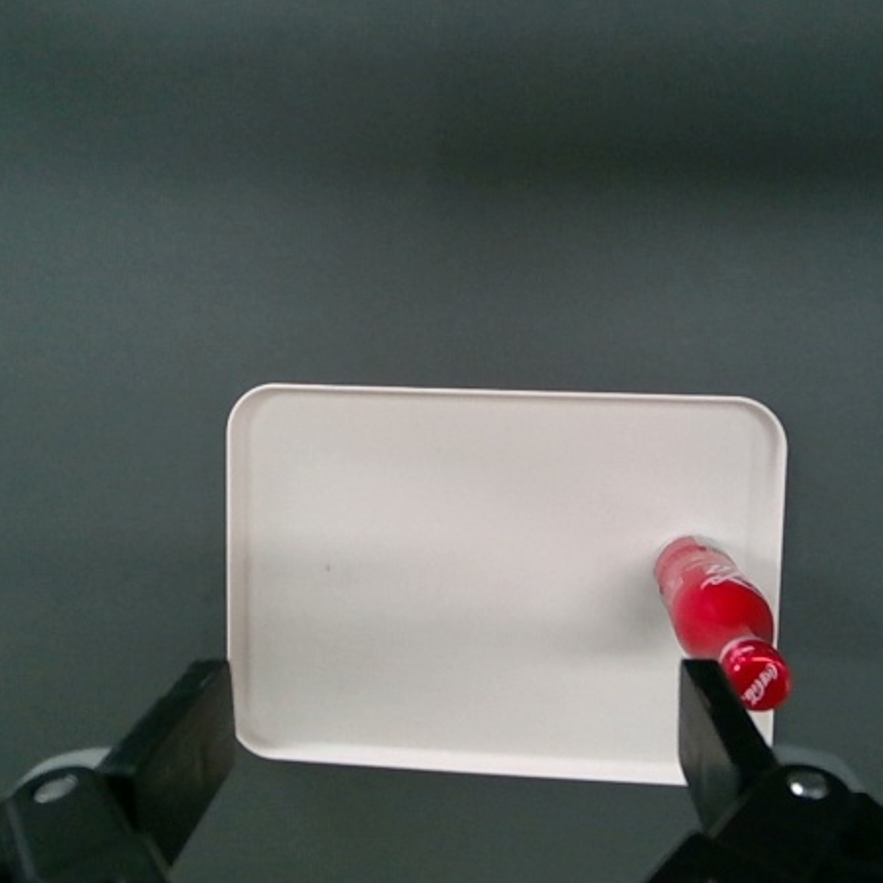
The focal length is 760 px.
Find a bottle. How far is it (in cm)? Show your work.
Pixel: (725, 619)
Endpoints: (688, 655), (759, 594)
Size in pixels = √((759 − 688)² + (655 − 594)²) = 94 px
Physical size ≈ 4.9 cm
Distance from the camera = focal length × physical size ÷ size in pixels = 760 × 4.9 ÷ 94 = 39.6 cm
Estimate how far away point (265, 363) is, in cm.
52.0
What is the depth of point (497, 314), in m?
0.509
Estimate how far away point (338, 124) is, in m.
0.511
